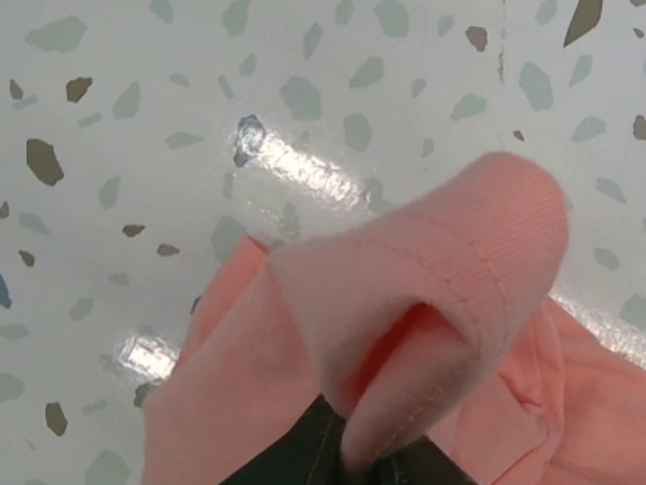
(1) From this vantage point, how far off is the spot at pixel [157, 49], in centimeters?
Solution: 26.9 cm.
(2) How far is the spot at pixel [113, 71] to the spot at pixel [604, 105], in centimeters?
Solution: 20.4 cm.
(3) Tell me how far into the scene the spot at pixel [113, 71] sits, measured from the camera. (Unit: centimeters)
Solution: 27.0 cm.
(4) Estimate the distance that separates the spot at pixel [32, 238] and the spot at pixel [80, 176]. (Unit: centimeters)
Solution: 3.3 cm.
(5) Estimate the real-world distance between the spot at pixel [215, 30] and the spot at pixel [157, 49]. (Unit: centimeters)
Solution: 2.5 cm.
